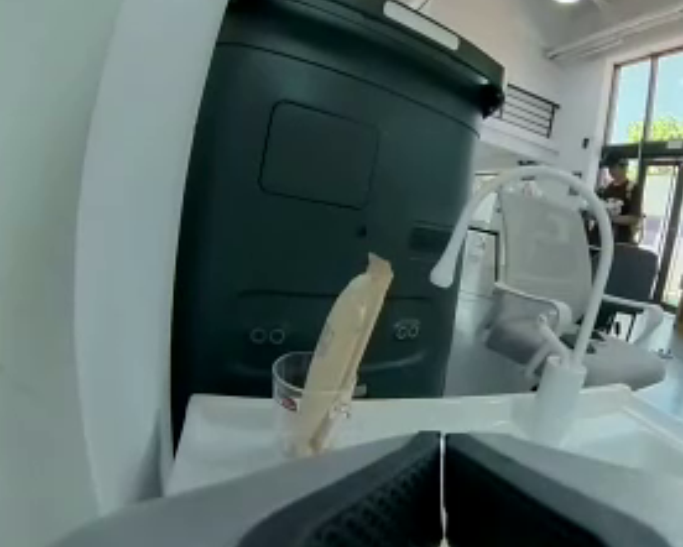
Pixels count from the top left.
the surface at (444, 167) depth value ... 60 centimetres.
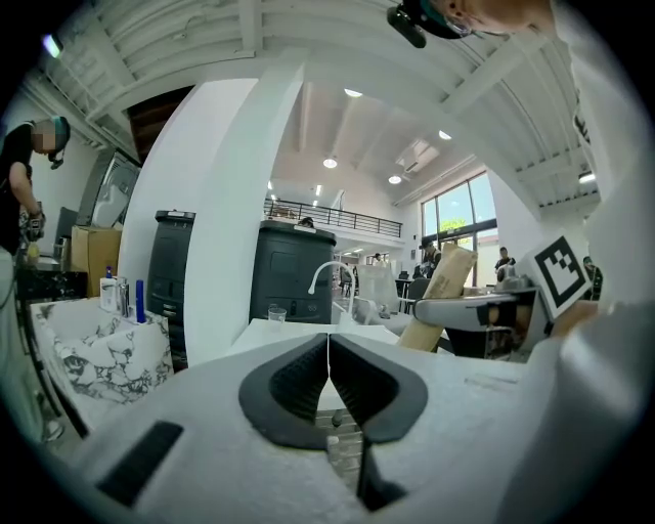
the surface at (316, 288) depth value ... 94 centimetres.
